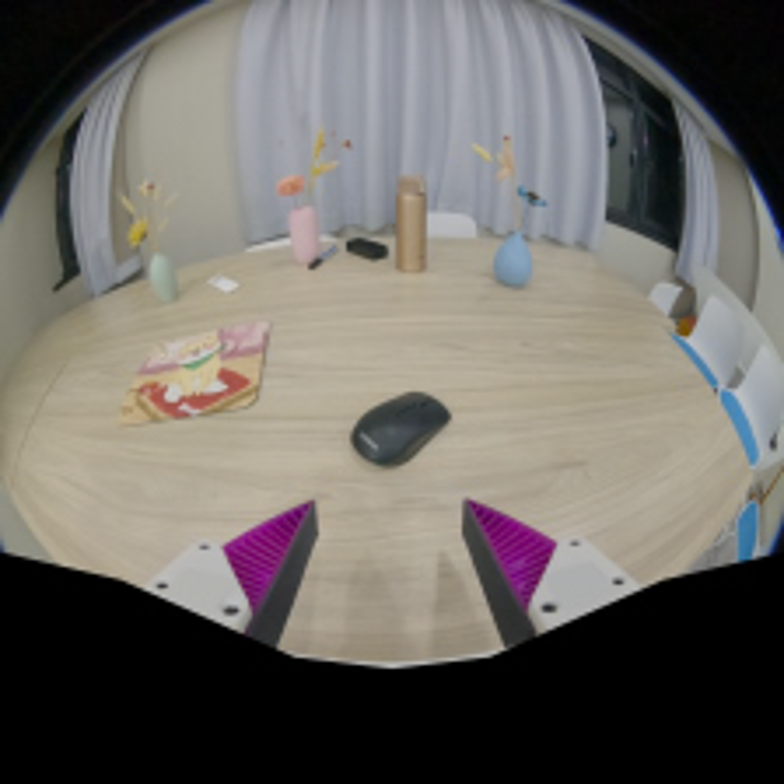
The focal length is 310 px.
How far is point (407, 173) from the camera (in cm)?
99.5
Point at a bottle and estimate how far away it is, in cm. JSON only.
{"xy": [411, 197], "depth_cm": 51.8}
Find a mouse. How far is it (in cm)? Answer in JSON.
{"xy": [393, 432], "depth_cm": 28.8}
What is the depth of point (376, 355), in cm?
41.8
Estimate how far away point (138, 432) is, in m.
0.30
